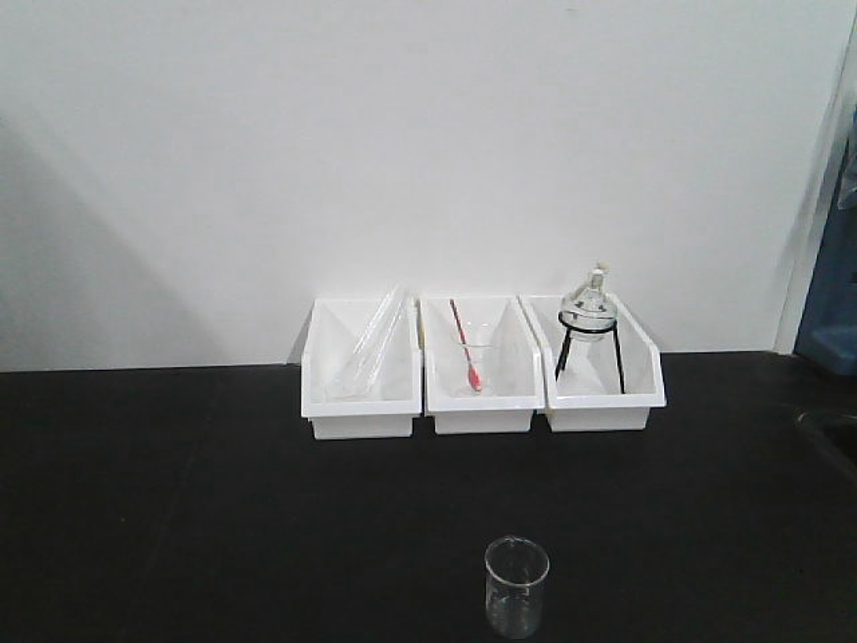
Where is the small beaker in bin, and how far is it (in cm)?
(476, 361), 101.2 cm
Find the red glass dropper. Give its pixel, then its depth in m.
(473, 374), 0.988 m
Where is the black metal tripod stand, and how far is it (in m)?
(563, 356), 1.056 m
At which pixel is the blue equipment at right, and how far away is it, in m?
(826, 342), 1.050 m
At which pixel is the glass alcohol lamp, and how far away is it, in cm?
(589, 302), 91.6 cm
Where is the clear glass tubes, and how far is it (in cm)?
(367, 339), 102.7 cm
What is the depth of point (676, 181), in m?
0.992
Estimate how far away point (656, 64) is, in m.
0.924
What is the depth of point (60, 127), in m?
0.902
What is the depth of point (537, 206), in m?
0.986
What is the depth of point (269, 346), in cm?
105.1
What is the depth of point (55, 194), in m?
0.936
